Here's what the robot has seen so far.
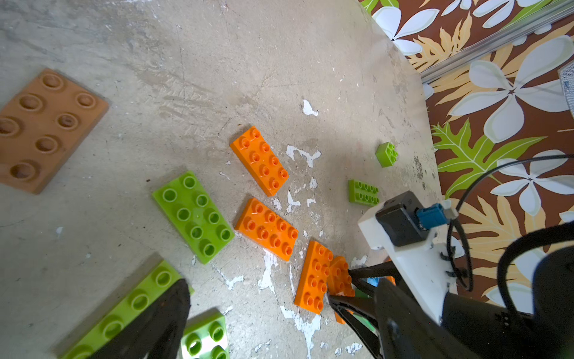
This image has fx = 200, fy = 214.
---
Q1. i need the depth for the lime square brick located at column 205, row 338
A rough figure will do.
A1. 6 inches

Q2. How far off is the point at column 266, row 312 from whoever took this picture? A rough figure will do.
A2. 7 inches

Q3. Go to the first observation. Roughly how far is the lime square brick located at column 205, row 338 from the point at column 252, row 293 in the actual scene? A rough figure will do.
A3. 2 inches

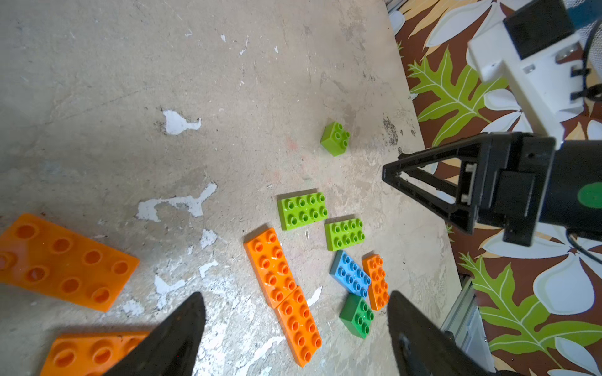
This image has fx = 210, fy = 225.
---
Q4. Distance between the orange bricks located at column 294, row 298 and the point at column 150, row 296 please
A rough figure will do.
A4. 5 inches

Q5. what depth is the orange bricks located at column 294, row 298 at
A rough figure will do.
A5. 8 inches

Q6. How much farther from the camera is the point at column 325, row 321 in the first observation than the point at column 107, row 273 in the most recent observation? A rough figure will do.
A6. 4 inches

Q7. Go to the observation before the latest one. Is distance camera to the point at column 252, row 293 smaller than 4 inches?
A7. no

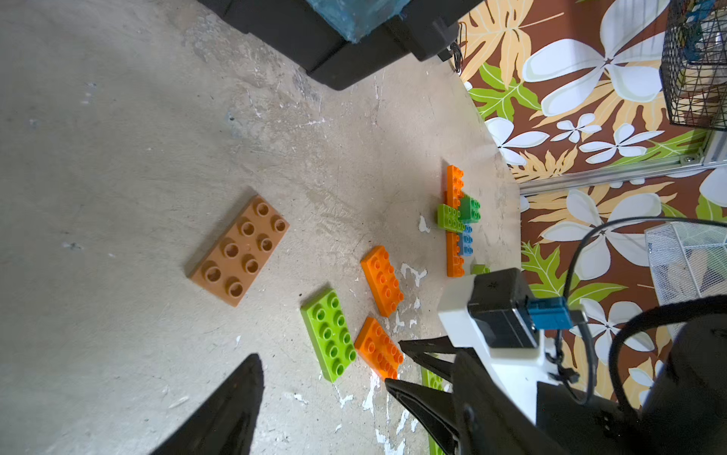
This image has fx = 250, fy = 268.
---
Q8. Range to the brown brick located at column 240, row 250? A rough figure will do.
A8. 6 inches

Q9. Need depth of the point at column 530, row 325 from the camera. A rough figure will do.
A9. 5 inches

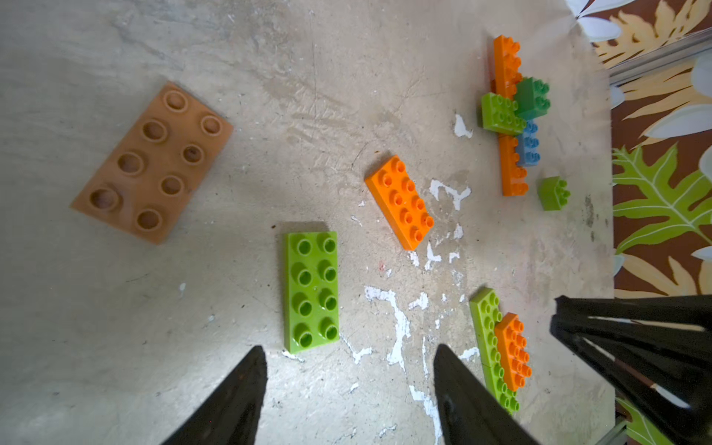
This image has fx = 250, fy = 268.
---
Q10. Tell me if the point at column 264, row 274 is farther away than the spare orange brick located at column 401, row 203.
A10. no

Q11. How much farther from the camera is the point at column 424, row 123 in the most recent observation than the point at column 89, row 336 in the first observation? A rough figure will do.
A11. 4 inches

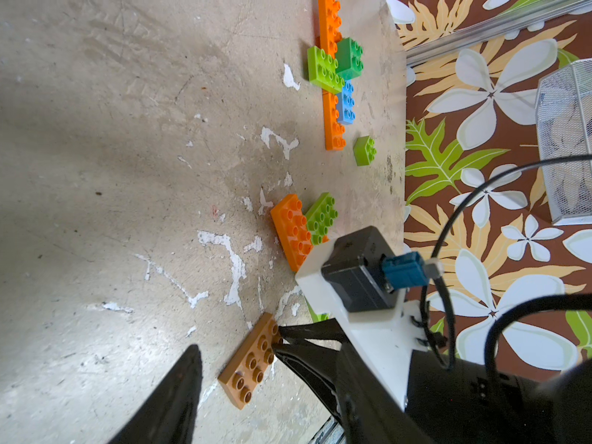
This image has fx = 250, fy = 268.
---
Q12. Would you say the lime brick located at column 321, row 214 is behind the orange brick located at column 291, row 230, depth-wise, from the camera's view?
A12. yes

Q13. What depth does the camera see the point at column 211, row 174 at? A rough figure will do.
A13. 7 inches

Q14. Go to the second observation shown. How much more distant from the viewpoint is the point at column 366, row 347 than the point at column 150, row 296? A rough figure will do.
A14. 5 inches

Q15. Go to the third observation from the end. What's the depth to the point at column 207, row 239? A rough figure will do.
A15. 6 inches

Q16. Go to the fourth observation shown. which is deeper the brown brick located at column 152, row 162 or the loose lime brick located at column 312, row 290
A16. the loose lime brick

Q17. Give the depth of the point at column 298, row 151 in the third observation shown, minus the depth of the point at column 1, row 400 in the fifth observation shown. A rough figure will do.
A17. 5 inches

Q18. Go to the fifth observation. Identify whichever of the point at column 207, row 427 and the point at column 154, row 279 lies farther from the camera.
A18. the point at column 207, row 427

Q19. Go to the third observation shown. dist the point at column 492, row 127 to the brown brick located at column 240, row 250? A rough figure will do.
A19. 28 inches

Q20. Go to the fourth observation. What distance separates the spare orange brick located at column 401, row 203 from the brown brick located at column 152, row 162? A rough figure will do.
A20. 6 inches

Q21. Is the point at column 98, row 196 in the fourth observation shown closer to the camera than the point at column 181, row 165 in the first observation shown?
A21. yes

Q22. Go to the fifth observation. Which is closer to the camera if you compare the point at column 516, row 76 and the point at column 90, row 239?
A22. the point at column 90, row 239

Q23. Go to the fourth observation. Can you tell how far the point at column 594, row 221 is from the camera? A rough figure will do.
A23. 18 inches

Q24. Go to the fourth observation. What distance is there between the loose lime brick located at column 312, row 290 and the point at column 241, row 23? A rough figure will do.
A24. 6 inches

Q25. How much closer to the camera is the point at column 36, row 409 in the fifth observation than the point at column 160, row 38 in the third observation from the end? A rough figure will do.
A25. 2 inches

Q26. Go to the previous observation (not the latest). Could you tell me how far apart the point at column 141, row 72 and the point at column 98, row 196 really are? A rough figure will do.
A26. 2 inches

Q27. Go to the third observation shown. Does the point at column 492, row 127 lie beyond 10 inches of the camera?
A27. yes

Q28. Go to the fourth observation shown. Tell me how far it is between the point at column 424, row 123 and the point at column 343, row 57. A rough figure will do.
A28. 3 inches

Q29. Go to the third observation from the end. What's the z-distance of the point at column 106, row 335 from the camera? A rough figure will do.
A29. 5 inches

